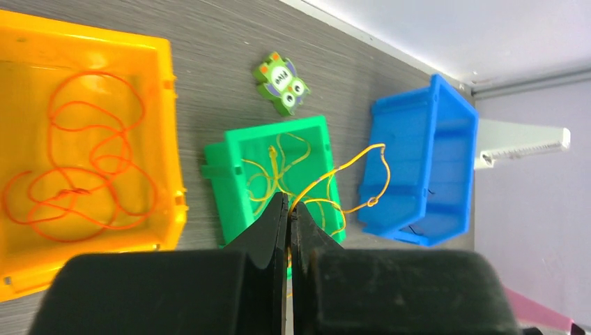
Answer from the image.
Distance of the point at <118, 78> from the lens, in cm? 26.3 cm
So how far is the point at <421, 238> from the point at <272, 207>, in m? 0.442 m
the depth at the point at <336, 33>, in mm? 456 mm
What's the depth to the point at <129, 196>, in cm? 27.4 cm
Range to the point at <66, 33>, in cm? 18.9 cm
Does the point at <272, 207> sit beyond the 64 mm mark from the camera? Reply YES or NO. YES
